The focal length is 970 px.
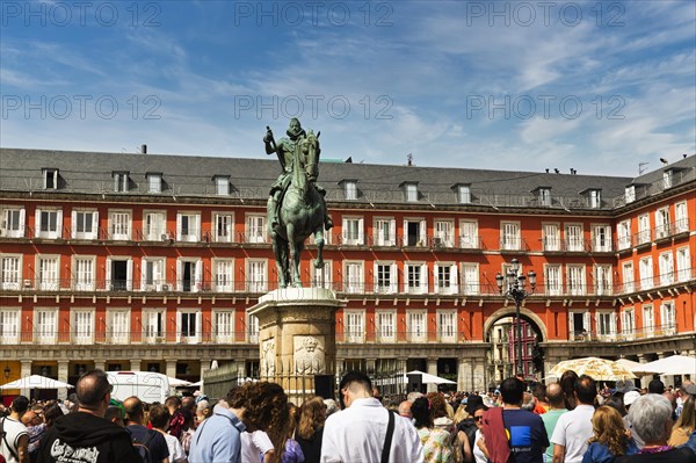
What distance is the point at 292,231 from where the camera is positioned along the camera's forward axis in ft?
56.3

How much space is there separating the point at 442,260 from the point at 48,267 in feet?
77.9

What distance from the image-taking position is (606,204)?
215 feet

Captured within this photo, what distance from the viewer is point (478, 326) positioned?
2404 inches

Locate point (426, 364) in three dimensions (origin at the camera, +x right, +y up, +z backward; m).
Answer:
(4.88, -8.31, -60.50)

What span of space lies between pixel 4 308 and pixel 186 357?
34.7ft

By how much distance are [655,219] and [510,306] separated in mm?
10374

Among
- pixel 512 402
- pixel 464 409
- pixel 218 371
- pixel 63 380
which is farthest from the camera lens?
pixel 63 380

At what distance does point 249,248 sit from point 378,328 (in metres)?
9.26

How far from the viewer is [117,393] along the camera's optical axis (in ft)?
119

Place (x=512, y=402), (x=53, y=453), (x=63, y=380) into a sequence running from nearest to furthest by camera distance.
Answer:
(x=53, y=453) < (x=512, y=402) < (x=63, y=380)

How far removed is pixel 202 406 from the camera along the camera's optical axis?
38.5 ft

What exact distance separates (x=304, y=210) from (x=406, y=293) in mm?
43393

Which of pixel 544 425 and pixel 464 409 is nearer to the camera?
pixel 544 425

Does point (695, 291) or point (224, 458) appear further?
point (695, 291)

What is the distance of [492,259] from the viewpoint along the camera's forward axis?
202ft

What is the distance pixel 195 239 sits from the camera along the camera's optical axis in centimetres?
5794

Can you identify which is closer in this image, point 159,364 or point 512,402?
point 512,402

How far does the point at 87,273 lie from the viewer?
56.3 meters

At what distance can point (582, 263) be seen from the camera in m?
63.3

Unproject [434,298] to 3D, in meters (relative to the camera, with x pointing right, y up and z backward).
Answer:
(5.36, -4.17, -60.25)

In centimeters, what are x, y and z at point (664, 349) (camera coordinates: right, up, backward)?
(1838, -688, -5650)

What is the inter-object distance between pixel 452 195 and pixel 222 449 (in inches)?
2273
